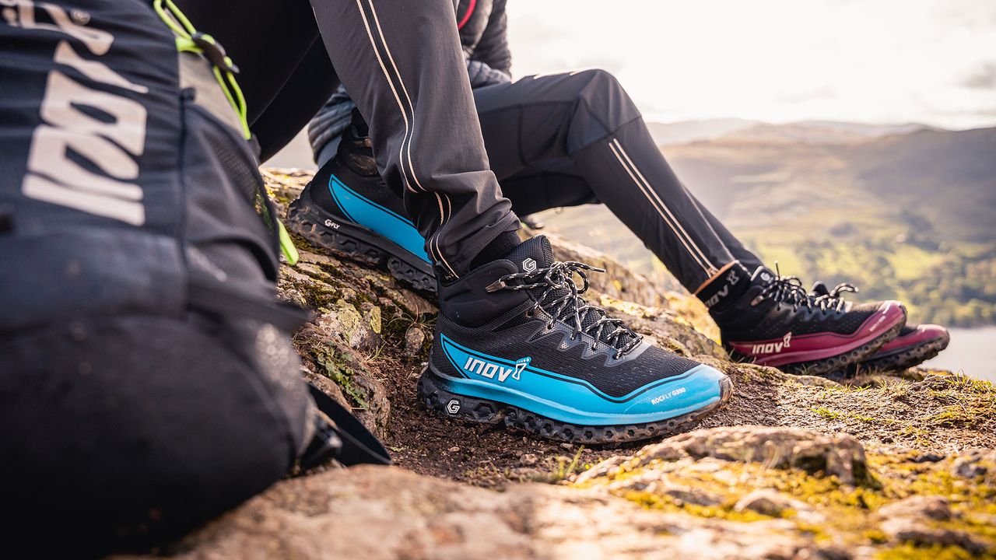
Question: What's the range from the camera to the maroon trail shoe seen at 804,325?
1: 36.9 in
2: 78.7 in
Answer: 1

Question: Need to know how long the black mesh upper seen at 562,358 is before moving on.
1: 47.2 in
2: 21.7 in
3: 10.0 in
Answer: 3

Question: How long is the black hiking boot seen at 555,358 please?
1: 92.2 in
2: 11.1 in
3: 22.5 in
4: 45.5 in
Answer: 2

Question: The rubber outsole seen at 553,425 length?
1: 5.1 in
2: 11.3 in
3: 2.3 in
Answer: 2

